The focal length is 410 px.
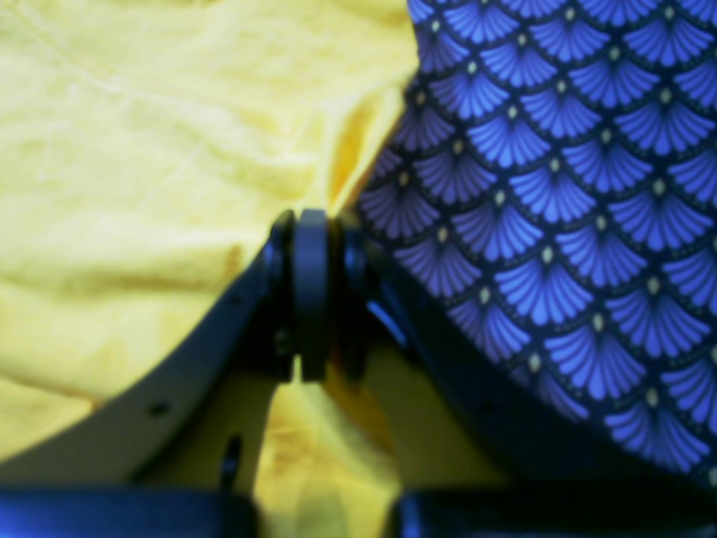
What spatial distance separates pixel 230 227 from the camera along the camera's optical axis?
0.163 metres

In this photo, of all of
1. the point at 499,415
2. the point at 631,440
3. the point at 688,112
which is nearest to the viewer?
the point at 499,415

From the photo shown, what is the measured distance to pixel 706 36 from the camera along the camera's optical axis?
17.9 centimetres

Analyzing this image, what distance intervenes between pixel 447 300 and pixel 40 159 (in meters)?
0.186

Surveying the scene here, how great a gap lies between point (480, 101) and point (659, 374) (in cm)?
12.4

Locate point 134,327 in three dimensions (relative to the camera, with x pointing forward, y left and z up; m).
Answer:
(0.153, 0.087, -0.023)

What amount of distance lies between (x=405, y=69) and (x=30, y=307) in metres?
0.188

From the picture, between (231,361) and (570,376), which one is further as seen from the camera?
(570,376)

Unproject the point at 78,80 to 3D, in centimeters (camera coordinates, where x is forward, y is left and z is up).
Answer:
(18.3, 13.2, 8.9)

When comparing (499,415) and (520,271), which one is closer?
(499,415)

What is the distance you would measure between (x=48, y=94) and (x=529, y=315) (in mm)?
231

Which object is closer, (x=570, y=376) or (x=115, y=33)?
(x=570, y=376)

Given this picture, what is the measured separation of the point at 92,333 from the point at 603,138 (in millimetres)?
218

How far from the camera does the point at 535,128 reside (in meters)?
0.174

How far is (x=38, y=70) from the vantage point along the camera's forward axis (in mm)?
184

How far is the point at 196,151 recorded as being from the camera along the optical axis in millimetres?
173

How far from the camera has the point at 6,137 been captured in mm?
173

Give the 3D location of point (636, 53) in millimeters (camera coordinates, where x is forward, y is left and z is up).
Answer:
(181, -117, 91)

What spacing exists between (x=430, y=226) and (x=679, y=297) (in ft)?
0.299

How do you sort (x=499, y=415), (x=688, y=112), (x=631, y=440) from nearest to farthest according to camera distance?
(x=499, y=415) < (x=631, y=440) < (x=688, y=112)

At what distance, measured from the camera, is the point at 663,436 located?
142mm

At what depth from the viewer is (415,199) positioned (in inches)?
6.71

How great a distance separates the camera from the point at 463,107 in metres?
0.179
